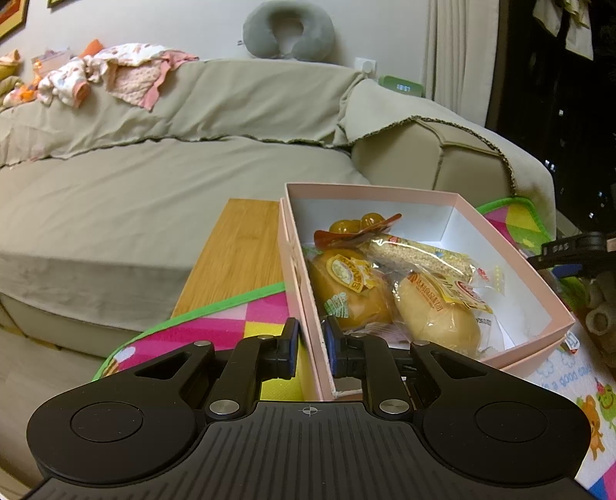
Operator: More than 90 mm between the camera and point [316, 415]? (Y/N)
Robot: N
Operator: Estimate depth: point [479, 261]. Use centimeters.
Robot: 23.8
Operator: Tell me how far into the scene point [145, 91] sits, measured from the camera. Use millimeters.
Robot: 719
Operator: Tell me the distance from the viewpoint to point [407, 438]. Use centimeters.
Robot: 4.8
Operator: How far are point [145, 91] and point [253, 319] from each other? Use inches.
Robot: 36.2
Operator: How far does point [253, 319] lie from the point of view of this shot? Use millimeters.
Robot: 209
